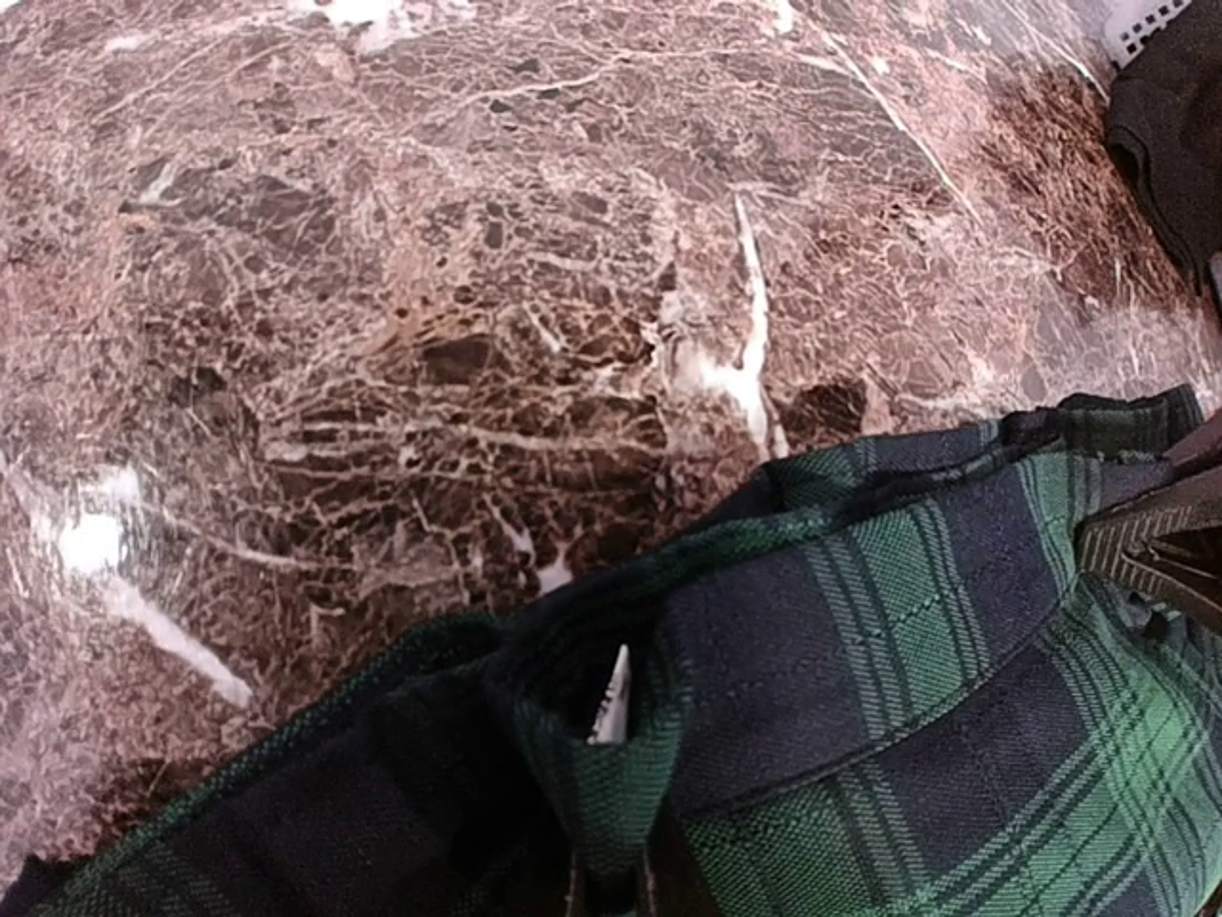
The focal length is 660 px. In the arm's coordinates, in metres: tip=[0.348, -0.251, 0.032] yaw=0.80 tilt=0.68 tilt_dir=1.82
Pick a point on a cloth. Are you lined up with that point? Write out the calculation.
Cloth: at (898, 715)
Where the gripper would land if lowered vertically: (564, 770)
Error right in the picture ≈ 0.059 m
Error up in the picture ≈ 0.006 m
Picture right, in the arm's axes = (cos(yaw), sin(yaw)) = (cos(0.80), sin(0.80)) = (0.697, 0.717)
Picture up, in the arm's axes = (-sin(yaw), cos(yaw)) = (-0.717, 0.697)
Move = error right * picture right + error up * picture up = 0.059 * (0.697, 0.717) + 0.006 * (-0.717, 0.697) = (0.037, 0.046) m
New position = tip + move = (0.348, -0.251) + (0.037, 0.046) = (0.385, -0.205) m
Length of the move = sqrt(0.037^2 + 0.046^2) = 0.059 m
Lined up (within 0.02 m)? 0.059 >= 0.02, so no
